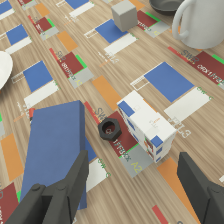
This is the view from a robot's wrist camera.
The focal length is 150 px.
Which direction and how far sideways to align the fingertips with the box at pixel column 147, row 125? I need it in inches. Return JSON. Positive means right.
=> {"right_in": 0.5}
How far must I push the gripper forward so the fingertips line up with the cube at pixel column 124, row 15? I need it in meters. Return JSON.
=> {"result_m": 0.253}
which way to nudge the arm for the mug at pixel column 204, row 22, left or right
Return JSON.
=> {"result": "right"}
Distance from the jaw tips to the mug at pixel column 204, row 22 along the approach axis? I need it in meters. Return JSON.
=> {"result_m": 0.163}
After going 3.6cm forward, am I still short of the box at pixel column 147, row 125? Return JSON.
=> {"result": false}
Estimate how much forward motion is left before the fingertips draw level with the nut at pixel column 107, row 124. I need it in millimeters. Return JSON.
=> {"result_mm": 112}
